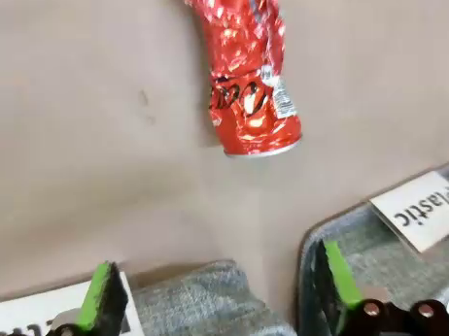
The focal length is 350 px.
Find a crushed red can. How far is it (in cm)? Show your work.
Position in the image: (244, 47)
Edges: (207, 52), (284, 39)
Span in pixels = √((284 - 207)² + (52 - 39)²) = 78 px
True span ≈ 4.5 cm
Depth = focal length × true span / span in pixels = 350 × 4.5 / 78 = 20.2 cm
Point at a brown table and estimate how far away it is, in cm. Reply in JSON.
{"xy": [36, 76], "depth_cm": 18.6}
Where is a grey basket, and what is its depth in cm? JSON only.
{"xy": [191, 294], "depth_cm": 23.3}
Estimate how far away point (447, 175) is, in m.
0.349
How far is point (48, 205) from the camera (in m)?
0.210
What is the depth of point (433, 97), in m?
0.314
